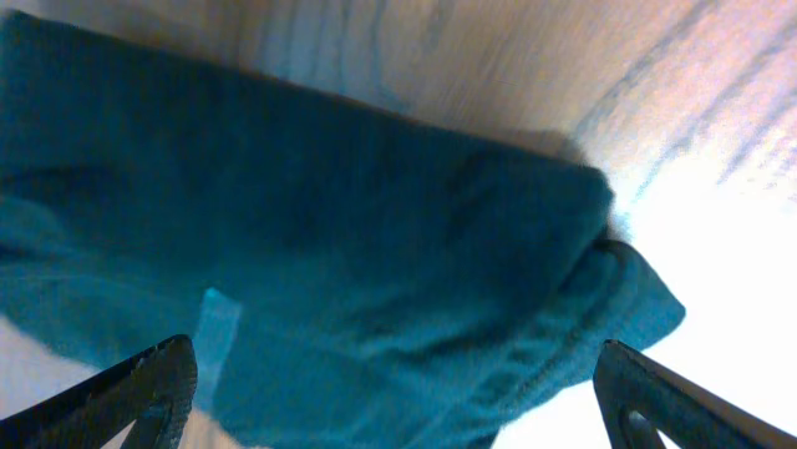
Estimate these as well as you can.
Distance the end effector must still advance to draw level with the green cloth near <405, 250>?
Still 2.8 centimetres.
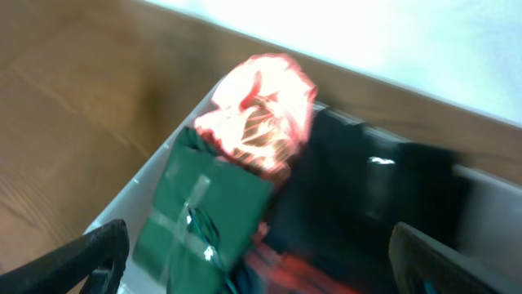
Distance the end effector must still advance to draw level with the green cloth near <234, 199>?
Still 13.2 centimetres.
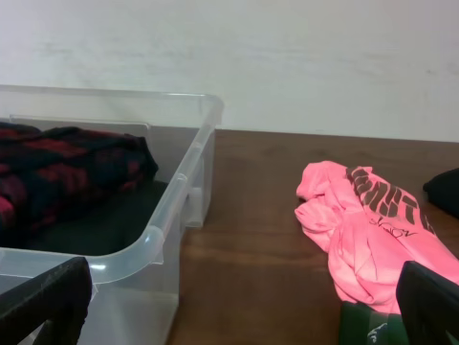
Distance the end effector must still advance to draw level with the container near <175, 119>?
Still 30.2 centimetres.
